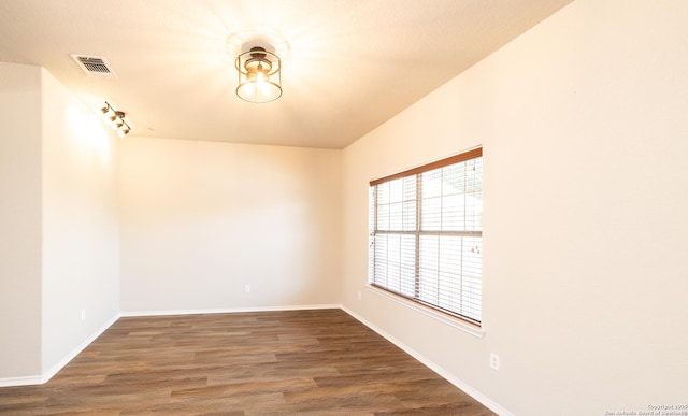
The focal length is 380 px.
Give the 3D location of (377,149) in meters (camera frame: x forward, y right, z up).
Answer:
(4.77, 0.42, 0.73)

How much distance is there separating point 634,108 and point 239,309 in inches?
208

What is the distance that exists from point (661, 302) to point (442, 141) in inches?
80.1

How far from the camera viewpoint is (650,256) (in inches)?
66.4

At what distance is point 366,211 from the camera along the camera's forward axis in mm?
5121

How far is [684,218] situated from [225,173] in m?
5.26

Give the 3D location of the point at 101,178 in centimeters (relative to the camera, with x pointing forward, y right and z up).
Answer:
(452, -288, 34)

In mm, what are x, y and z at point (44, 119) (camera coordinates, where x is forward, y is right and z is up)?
(3092, -2432, 716)

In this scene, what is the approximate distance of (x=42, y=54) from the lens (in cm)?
281

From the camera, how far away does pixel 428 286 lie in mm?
3693

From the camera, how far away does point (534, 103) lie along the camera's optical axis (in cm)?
236

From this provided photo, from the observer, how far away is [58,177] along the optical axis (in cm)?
332

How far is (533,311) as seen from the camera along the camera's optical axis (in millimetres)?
2334

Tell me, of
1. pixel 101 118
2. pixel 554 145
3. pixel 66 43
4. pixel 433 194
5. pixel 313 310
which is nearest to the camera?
pixel 554 145

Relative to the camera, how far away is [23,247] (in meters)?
3.00

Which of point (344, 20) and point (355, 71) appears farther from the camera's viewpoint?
point (355, 71)

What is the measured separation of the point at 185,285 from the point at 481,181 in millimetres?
4433

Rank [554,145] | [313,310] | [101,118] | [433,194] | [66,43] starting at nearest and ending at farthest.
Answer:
[554,145], [66,43], [433,194], [101,118], [313,310]

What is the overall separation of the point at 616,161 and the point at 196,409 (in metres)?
2.98

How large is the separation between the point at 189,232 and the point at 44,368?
2.65 meters

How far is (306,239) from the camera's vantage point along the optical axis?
603cm

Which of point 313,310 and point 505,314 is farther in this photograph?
point 313,310

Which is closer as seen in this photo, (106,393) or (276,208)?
(106,393)
